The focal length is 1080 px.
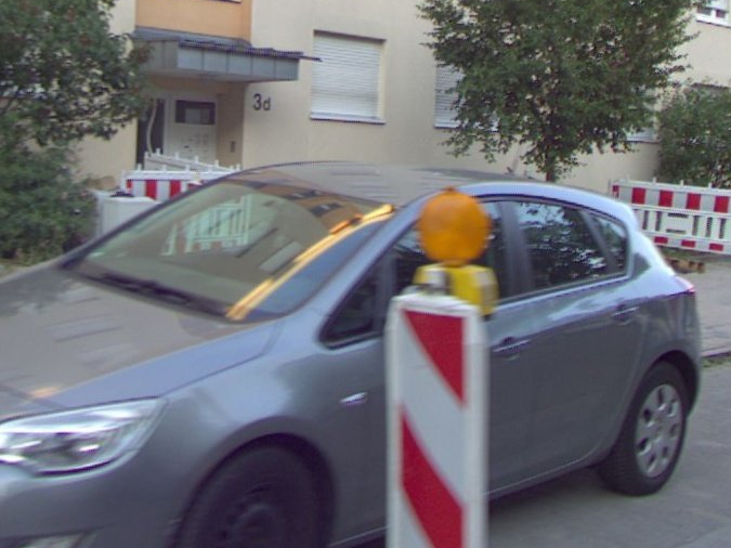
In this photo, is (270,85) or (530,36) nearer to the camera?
(530,36)

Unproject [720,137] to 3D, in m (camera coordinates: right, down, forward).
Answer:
(6.97, -2.68, 22.76)

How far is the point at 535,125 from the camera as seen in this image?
1623cm

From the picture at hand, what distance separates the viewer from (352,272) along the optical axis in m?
3.93

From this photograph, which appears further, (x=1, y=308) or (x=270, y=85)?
(x=270, y=85)

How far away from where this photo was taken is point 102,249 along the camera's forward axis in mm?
4651

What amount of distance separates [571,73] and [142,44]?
6.08 m

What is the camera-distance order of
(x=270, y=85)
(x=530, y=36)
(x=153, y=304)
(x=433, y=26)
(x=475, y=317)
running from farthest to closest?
(x=433, y=26) > (x=270, y=85) > (x=530, y=36) > (x=475, y=317) > (x=153, y=304)

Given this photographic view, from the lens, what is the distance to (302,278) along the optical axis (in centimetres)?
405

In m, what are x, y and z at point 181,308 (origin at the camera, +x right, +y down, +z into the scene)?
(-0.65, 0.12, 3.74)

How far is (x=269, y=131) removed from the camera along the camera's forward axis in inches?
663

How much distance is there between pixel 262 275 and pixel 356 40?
14541mm

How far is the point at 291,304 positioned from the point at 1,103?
906cm

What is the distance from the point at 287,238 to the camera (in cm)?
455

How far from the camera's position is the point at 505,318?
446 centimetres

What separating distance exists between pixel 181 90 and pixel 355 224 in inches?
470

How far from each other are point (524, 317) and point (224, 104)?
1284 cm

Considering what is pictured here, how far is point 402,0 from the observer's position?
61.1ft

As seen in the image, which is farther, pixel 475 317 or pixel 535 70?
pixel 535 70

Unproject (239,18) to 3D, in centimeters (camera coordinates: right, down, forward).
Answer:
(-196, -383, 1650)

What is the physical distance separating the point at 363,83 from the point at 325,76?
876 mm

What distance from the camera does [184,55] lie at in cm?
1417

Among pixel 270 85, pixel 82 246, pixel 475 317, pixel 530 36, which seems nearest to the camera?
pixel 475 317
